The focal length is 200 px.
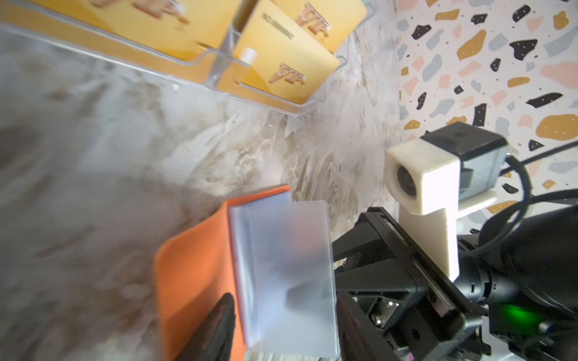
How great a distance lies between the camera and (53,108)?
0.266ft

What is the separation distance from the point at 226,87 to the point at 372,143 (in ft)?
1.057

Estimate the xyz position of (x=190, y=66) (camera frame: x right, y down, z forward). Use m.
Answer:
(-0.052, -0.063, 0.111)

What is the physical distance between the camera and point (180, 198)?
0.387 ft

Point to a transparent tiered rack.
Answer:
(215, 72)

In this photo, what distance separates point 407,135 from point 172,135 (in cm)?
67.6

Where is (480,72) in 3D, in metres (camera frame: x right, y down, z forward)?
(0.485, -0.272, 0.503)

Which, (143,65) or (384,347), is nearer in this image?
(384,347)

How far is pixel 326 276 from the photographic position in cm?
12.1

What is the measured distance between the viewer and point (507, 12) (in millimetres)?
464

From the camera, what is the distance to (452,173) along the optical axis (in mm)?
98

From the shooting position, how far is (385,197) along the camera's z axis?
1.472 ft

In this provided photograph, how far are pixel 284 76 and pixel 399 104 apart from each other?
0.516 m

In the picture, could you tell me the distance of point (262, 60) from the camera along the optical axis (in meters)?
0.130

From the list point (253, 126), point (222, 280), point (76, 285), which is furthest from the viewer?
point (253, 126)

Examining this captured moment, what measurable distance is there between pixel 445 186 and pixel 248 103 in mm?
136

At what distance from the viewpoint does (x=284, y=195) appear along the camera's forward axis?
0.184 metres

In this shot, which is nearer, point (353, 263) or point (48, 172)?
point (48, 172)
